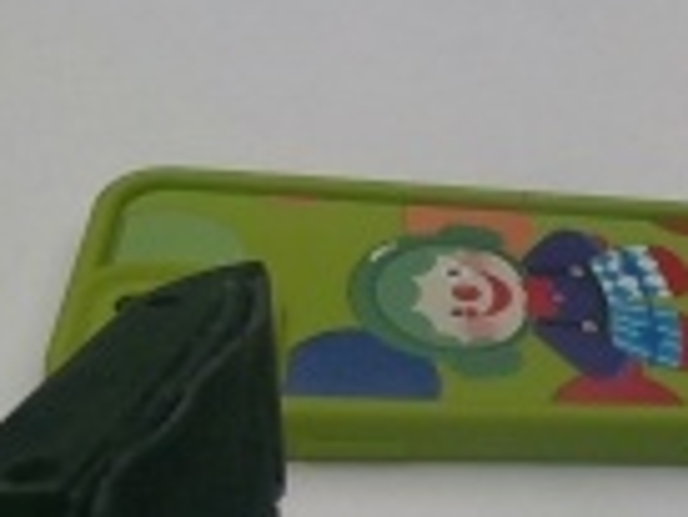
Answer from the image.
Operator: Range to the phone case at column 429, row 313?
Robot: About 22cm.
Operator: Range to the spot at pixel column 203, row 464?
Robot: About 7cm.
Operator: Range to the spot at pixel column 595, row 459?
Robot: About 21cm.
